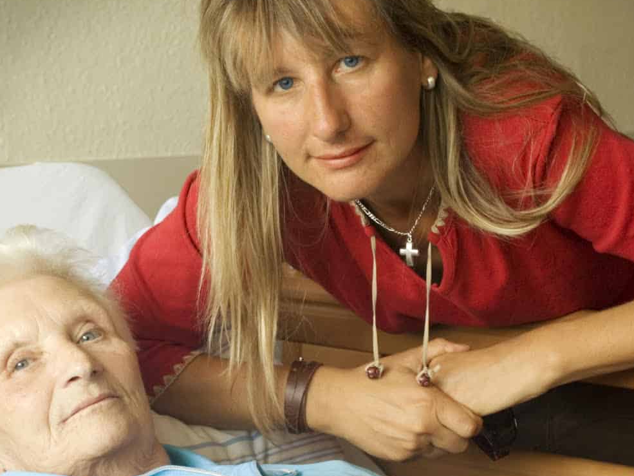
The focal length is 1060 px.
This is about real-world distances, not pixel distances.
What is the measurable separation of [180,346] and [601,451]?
70 cm

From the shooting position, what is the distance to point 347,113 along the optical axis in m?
1.31

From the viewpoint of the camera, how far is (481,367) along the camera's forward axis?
150 centimetres

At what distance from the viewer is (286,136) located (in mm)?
1337

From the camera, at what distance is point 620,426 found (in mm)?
1691

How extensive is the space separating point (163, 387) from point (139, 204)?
90 centimetres

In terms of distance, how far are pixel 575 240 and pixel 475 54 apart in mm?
295

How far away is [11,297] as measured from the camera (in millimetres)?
1383

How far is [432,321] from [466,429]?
0.69 ft

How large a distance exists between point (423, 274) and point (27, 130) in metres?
1.13

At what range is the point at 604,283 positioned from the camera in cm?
158

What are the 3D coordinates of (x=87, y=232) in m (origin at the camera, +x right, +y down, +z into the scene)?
(-0.43, -0.01, 1.97)

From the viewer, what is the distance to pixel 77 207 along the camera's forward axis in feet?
6.55

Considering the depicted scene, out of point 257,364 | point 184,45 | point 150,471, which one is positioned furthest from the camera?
point 184,45

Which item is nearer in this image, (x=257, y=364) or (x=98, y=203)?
(x=257, y=364)

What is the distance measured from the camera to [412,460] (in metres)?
1.70

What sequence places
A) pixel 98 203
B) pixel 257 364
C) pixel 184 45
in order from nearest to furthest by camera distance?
pixel 257 364 < pixel 98 203 < pixel 184 45

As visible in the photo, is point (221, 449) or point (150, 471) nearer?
point (150, 471)

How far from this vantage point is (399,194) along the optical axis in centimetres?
147

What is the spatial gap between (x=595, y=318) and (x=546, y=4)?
1864 mm

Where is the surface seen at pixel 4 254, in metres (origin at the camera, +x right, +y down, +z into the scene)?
(-0.44, 0.02, 1.46)

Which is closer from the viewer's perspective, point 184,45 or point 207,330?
point 207,330

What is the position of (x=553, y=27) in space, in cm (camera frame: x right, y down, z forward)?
(70, -62, 314)
